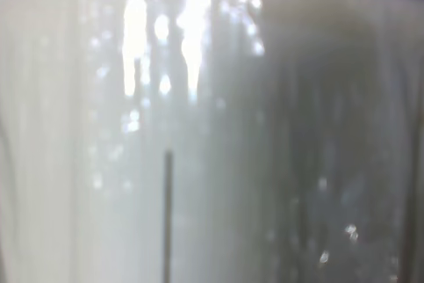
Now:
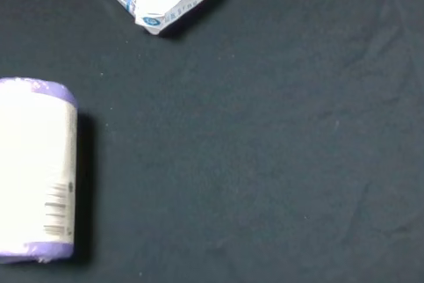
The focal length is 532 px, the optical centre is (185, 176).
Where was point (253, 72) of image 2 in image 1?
out of view
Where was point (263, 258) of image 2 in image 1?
out of view
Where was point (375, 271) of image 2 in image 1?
out of view
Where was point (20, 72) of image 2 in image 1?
out of view
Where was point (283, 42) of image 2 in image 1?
out of view
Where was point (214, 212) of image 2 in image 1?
out of view
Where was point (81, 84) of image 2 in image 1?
out of view
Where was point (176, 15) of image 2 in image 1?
out of view
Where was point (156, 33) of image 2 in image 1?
out of view
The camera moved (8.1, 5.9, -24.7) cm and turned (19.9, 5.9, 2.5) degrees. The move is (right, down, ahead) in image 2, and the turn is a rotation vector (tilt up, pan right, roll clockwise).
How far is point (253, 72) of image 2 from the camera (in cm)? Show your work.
In image 1: out of view, so can't triangulate
Depth by eye ≈ 44.3 cm
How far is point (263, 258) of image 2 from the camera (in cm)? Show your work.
In image 1: out of view, so can't triangulate
Depth by eye ≈ 41.8 cm
